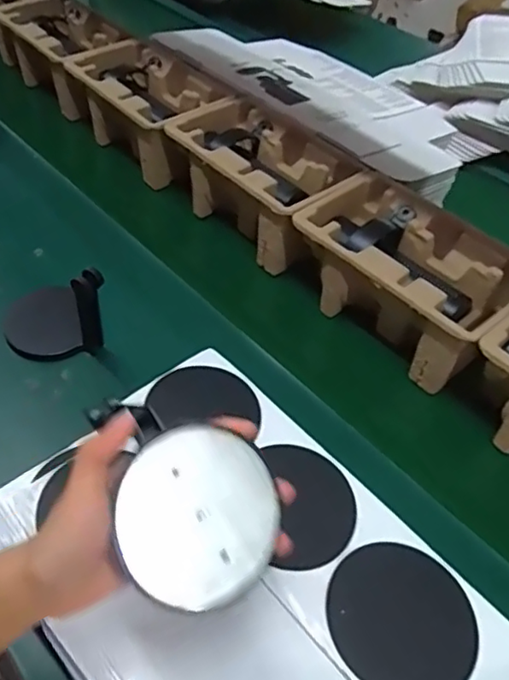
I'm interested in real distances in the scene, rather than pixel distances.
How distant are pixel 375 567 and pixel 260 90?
667 mm

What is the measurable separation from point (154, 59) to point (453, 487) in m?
0.703

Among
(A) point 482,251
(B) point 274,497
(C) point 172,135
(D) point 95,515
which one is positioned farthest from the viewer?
(C) point 172,135

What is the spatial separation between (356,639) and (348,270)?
354mm

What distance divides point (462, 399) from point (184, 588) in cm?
39.3

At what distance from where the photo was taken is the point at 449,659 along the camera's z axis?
39.2cm

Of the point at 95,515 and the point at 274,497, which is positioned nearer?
the point at 95,515

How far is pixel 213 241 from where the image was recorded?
793 mm

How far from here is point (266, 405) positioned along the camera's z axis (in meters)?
0.497

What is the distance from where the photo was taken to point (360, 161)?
0.719 meters

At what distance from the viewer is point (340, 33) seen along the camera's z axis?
150.9cm

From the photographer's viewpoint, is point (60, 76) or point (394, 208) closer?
point (394, 208)

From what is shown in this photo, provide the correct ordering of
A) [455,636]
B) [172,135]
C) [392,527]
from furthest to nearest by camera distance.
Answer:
[172,135] > [392,527] > [455,636]

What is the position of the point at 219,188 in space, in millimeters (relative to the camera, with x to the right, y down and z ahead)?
(-45, -193, 750)

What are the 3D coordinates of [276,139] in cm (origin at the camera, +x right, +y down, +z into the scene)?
(2.7, -25.5, 75.2)

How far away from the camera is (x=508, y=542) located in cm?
60.2

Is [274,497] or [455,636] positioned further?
[455,636]

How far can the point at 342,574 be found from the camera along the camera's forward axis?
0.418m

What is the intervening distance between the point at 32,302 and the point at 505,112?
759mm

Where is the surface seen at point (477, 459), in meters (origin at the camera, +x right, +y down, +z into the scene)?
(0.217, 0.117, 0.611)

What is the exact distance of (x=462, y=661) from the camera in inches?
15.39

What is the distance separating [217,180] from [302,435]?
1.264 ft

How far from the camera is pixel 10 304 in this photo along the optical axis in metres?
0.639
